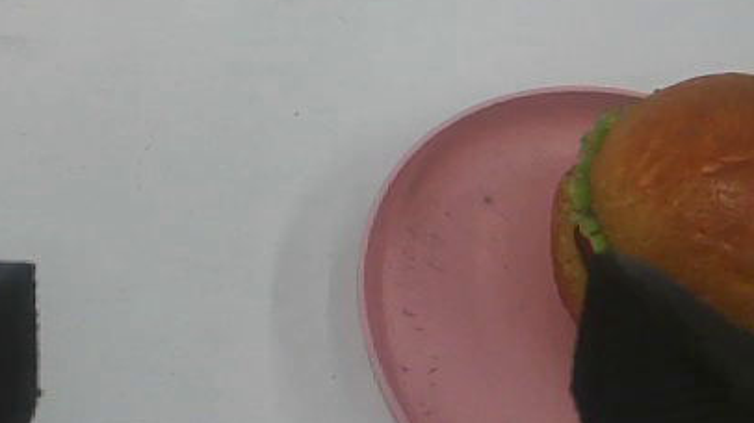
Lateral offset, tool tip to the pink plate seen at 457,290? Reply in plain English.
Close to 0.067 m right.
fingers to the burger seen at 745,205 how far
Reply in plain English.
I estimate 0.223 m.
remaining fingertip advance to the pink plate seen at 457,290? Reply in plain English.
0.225 m more.
